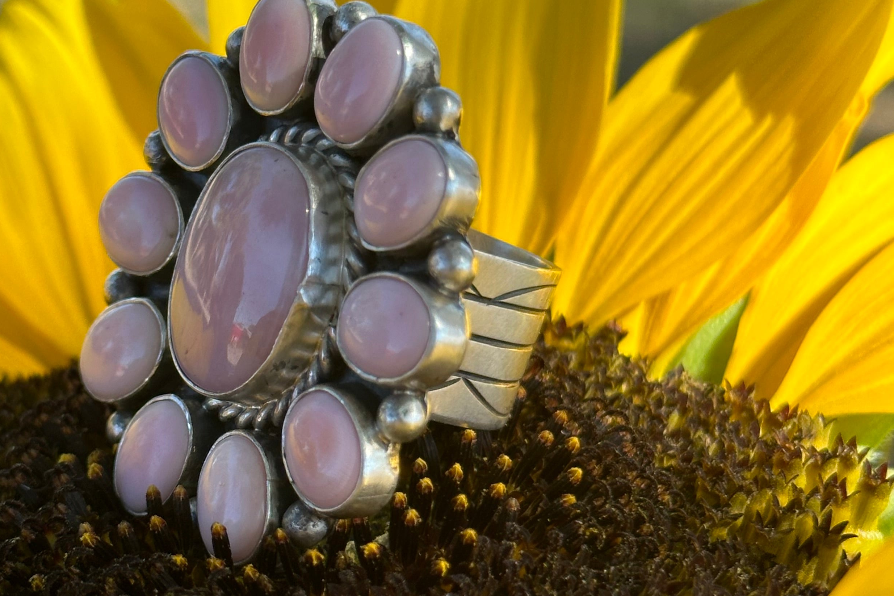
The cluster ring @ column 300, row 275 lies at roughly 17.0 centimetres from the camera.
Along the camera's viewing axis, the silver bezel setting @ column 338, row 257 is 17.0 centimetres out.
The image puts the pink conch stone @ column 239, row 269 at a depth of 17.2 centimetres.
